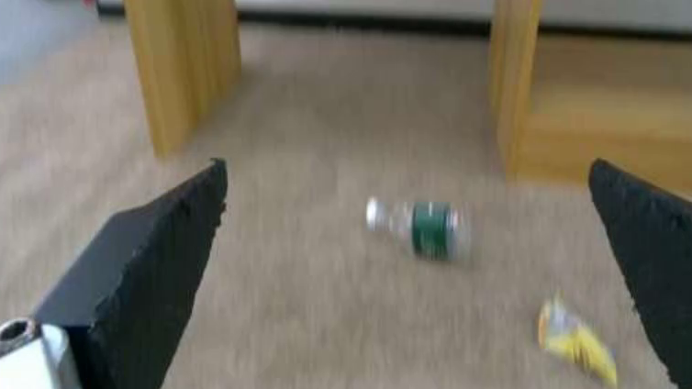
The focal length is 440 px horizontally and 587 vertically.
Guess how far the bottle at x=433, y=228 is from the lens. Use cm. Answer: 61.9 centimeters.
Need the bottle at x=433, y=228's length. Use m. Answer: 0.159 meters.
